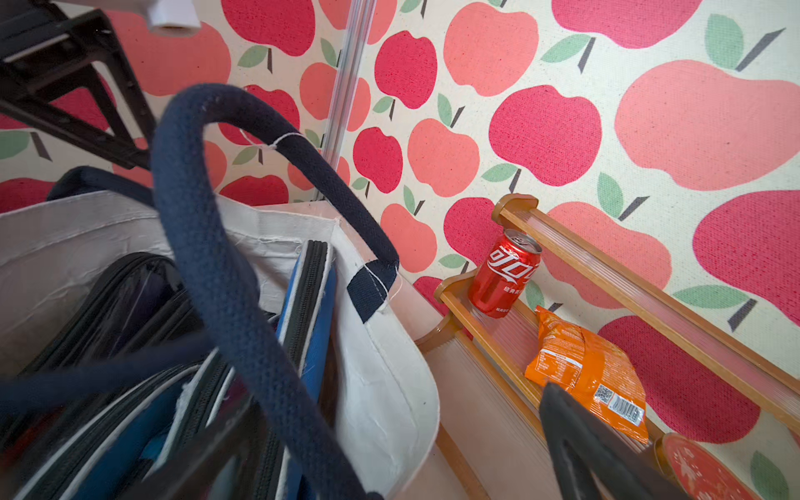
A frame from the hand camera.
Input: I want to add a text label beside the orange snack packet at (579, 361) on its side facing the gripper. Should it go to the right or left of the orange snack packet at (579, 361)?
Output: Left.
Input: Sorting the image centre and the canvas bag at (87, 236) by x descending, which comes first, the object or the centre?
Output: The centre.
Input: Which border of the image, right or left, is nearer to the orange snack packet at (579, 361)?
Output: Right.
